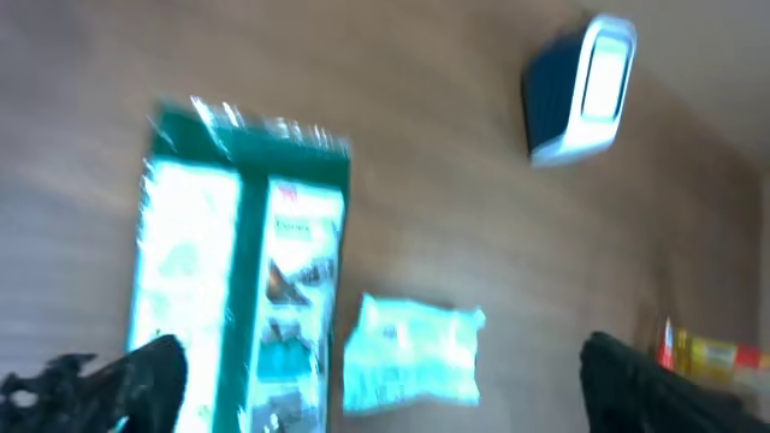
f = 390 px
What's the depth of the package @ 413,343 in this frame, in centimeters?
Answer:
30.6cm
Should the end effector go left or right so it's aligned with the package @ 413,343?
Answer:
right
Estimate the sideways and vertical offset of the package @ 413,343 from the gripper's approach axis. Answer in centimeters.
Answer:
2.1cm right and 15.1cm down
